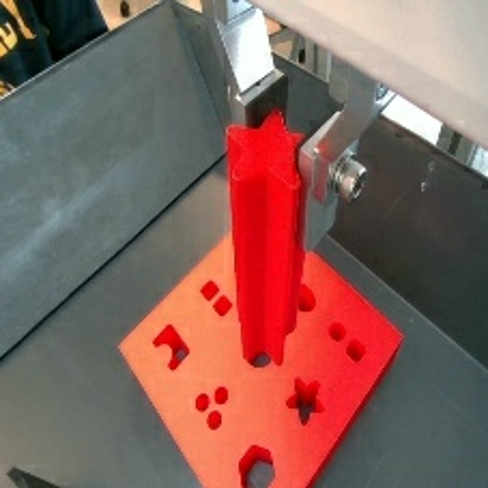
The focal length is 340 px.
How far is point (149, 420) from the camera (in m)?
0.396
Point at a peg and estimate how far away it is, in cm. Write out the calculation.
Pixel: (263, 250)
Endpoints: (232, 238), (301, 235)
Size in the image = √((301 − 232)² + (238 − 235)²) = 69 px
Actual size ≈ 2.8 cm
Depth = focal length × actual size / size in the image = 340 × 2.8 / 69 = 13.8 cm
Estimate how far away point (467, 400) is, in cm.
38.4
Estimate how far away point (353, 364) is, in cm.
36.1
